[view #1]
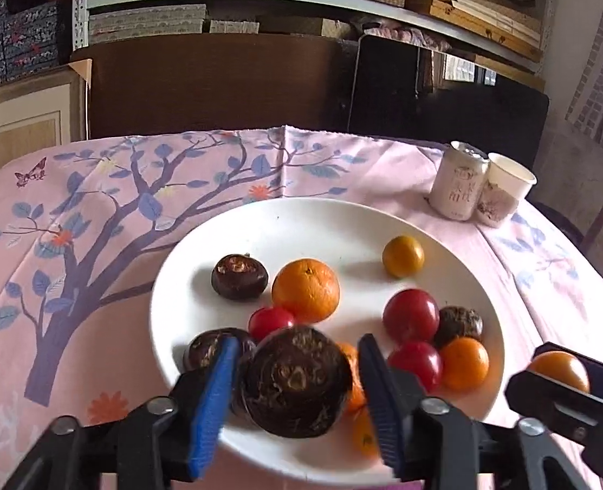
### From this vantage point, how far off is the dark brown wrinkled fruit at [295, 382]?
105 mm

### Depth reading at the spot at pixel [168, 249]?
284 mm

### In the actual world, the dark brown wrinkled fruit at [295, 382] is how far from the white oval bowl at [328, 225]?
226 mm

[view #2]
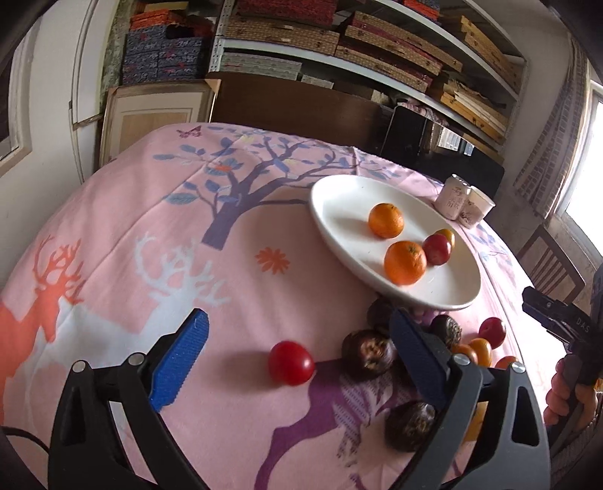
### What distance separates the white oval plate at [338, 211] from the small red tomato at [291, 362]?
217 mm

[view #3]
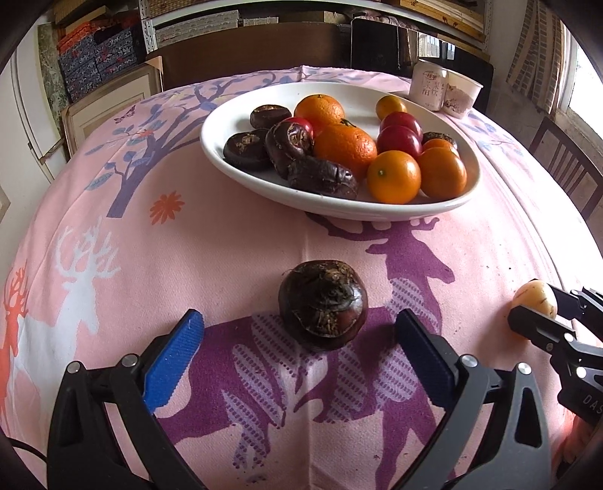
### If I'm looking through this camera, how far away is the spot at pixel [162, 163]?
198 mm

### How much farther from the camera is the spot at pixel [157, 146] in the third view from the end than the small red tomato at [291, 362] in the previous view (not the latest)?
311 mm

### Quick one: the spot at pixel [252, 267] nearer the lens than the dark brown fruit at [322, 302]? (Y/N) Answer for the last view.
N

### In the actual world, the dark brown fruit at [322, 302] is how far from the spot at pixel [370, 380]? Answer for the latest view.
48 mm

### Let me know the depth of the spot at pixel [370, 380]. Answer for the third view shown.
94 mm

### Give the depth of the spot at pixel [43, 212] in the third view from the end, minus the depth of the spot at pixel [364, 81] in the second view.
-687 mm

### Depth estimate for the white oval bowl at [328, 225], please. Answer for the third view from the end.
320 mm

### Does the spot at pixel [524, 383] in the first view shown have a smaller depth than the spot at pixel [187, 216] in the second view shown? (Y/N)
Y

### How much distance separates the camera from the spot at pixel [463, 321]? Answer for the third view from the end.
219 mm

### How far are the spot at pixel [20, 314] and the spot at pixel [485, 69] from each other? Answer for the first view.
1425 mm

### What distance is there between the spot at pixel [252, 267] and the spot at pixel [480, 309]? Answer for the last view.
147 mm

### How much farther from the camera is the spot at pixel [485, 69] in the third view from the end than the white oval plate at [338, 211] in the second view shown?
698 mm

